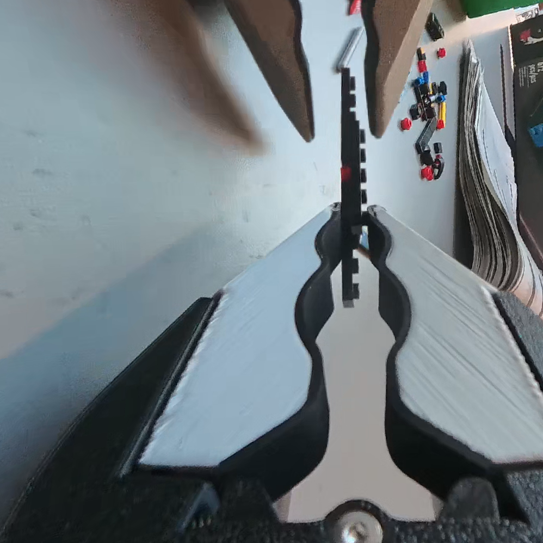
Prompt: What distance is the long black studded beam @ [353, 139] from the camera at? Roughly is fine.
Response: 137mm

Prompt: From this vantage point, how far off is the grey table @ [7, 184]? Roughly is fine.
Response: 104mm

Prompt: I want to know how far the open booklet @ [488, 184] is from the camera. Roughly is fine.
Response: 317mm

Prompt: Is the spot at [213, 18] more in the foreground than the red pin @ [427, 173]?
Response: yes

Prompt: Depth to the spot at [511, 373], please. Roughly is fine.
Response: 71mm

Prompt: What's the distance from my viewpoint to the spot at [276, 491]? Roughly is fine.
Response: 75mm

